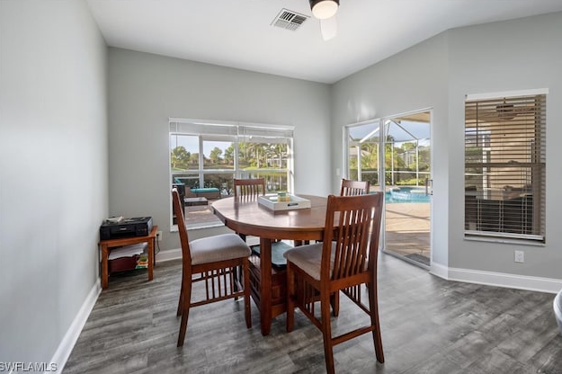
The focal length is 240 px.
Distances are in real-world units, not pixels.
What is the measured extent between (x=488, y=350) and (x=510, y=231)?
1548 millimetres

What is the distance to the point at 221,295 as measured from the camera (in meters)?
2.35

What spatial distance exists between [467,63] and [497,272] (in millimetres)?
2276

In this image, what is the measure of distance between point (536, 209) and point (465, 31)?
202 cm

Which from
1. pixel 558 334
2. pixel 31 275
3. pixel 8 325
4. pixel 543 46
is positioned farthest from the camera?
pixel 543 46

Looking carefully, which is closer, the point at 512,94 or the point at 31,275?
the point at 31,275

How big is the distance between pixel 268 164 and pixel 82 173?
2.53 meters

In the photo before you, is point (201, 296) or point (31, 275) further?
point (201, 296)

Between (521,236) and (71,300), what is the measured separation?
4.13m

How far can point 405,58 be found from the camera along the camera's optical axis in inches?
124

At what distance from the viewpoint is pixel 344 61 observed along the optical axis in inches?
138

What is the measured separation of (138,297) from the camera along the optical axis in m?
2.39

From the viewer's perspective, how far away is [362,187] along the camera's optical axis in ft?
8.33

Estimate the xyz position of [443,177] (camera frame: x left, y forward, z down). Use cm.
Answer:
(-187, 279, -11)

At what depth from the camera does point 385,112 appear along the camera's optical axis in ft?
11.4

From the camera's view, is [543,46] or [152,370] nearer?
[152,370]

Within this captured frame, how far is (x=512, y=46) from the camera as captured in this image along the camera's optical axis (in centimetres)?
248

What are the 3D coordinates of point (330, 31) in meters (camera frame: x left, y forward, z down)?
(-0.45, 2.19, -1.40)

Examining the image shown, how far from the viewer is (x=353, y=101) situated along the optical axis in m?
3.99

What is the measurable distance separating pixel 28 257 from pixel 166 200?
6.98ft

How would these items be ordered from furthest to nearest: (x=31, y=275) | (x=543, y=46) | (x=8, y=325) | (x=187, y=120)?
1. (x=187, y=120)
2. (x=543, y=46)
3. (x=31, y=275)
4. (x=8, y=325)

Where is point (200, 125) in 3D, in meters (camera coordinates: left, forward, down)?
(1.17, 3.53, -0.89)

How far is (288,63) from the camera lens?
3.55 meters
